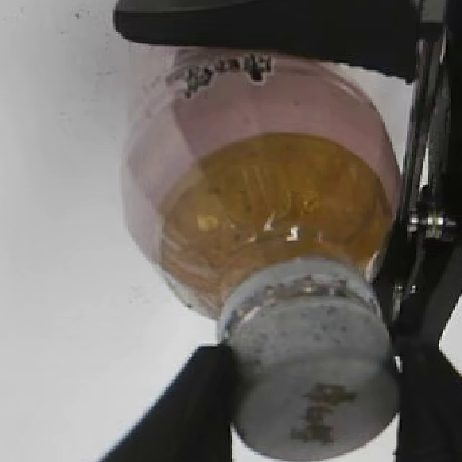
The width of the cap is 0.025 m.
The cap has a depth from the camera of 0.111 m.
